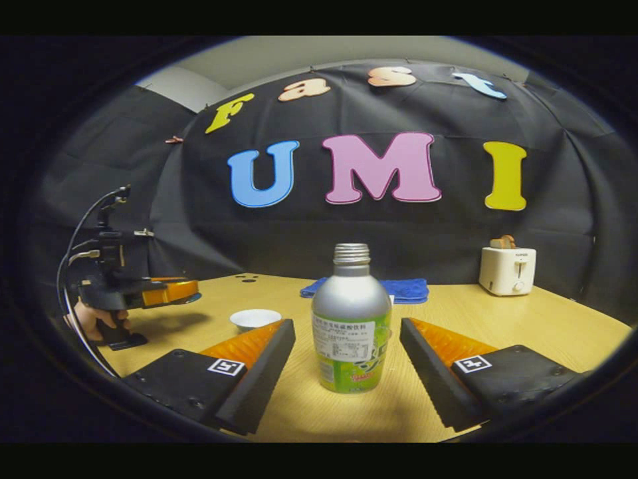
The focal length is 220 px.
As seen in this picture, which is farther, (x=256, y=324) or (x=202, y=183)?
(x=202, y=183)

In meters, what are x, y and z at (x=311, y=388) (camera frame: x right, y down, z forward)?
(-0.016, 0.191, 0.186)

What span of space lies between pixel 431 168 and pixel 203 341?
30.02 inches

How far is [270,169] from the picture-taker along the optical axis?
2.354ft

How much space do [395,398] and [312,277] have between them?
0.628 meters

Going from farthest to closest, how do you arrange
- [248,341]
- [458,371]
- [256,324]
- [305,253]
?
[305,253] → [256,324] → [248,341] → [458,371]

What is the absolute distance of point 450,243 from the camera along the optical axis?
0.581 meters

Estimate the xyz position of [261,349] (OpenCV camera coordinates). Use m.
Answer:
(-0.036, 0.072, 0.105)

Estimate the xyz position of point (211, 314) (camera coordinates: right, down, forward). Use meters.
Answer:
(-0.262, 0.195, 0.426)

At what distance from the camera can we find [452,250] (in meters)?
0.582

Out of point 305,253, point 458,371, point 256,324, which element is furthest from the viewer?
point 305,253

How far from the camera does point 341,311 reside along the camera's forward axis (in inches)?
5.17

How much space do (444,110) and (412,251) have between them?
0.574m

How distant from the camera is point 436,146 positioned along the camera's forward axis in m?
0.533

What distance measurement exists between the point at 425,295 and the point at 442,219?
10.85 inches

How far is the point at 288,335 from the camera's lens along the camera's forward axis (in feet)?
0.439

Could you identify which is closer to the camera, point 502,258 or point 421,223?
point 502,258

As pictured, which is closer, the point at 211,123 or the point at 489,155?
the point at 489,155

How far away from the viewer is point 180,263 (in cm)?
69.4

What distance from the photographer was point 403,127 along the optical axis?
561 mm

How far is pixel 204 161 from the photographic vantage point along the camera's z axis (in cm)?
81.5

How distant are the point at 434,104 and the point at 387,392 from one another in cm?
85.9

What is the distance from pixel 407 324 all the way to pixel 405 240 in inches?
21.70
